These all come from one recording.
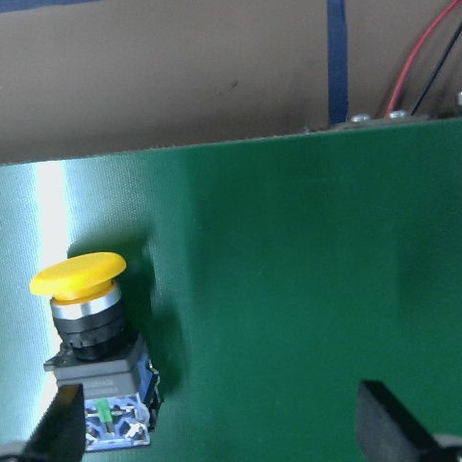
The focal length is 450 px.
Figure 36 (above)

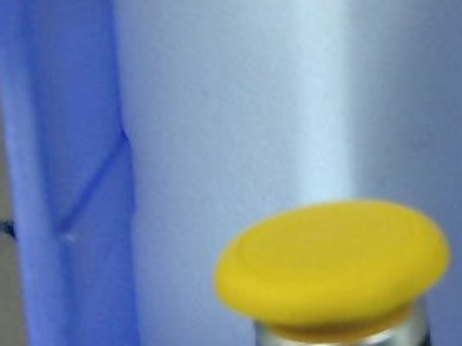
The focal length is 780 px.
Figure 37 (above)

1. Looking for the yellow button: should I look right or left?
right
